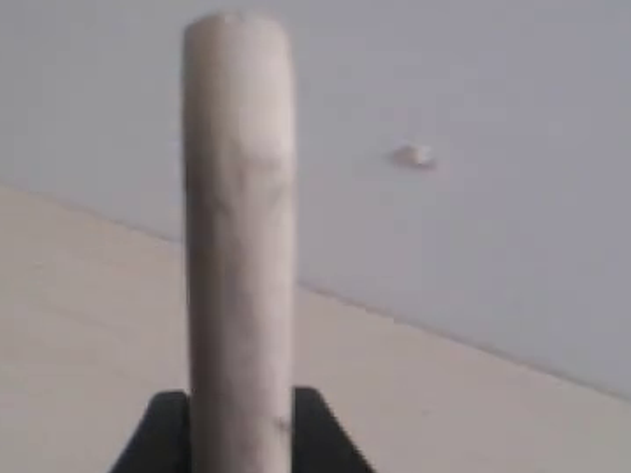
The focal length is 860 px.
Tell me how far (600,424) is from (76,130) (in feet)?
1.25

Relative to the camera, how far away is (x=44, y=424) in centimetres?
46.2

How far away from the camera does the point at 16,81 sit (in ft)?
1.80

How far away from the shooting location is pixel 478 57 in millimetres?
472

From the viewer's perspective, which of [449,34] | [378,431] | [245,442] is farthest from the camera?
[378,431]

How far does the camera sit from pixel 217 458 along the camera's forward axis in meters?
0.09

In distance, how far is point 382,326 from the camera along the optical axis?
1.922 feet

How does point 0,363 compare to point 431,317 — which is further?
point 431,317

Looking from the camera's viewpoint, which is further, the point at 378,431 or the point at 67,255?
the point at 67,255

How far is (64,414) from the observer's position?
1.542ft

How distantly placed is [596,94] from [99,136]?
301 mm

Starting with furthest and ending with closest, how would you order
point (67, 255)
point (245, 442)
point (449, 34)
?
point (67, 255) → point (449, 34) → point (245, 442)

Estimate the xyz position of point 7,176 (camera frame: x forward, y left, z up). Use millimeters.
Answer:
(599, 219, 43)

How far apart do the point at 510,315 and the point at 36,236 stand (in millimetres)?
316

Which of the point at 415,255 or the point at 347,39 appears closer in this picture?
the point at 347,39

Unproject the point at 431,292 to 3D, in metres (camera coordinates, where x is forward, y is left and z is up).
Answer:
(0.572, -0.074, -0.036)

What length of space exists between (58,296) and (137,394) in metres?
0.09

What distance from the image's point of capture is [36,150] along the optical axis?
0.58 m

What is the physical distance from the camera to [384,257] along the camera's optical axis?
1.854 feet

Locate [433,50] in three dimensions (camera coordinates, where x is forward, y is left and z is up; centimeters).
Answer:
(47.6, -6.3, 10.1)

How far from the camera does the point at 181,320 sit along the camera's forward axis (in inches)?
21.49

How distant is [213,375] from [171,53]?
1.476 feet

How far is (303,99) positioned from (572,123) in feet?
0.48
